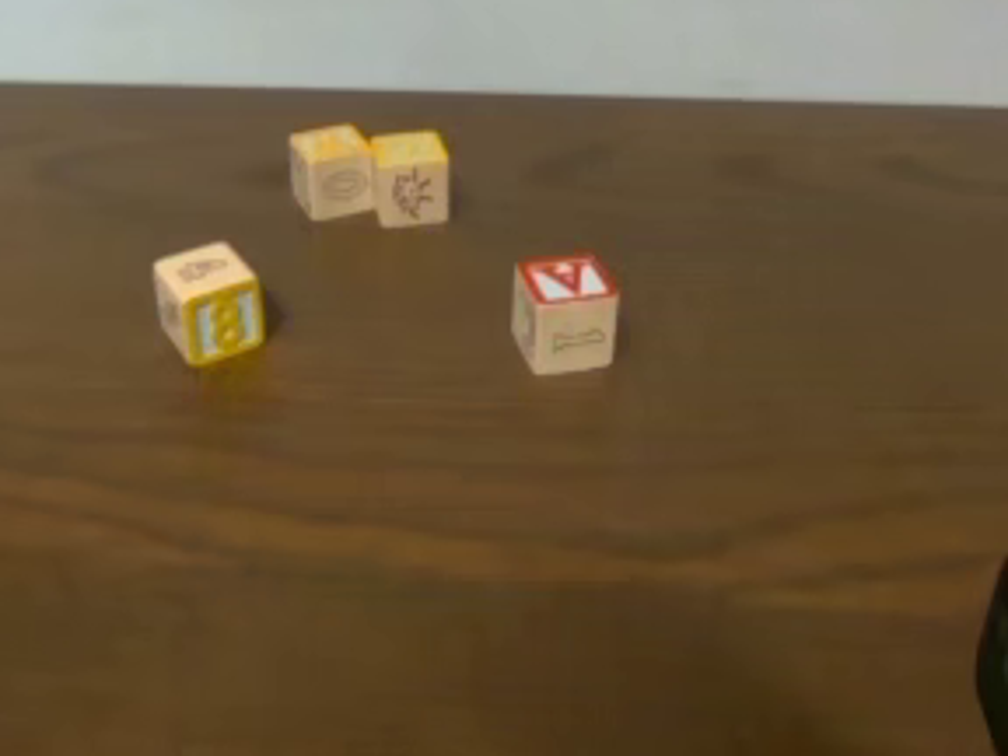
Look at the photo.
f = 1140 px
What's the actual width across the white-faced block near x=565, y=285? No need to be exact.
36 millimetres
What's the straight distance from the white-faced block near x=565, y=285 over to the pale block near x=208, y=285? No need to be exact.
123 millimetres
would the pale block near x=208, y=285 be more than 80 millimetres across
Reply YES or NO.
NO
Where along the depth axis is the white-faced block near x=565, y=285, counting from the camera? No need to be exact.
386 millimetres
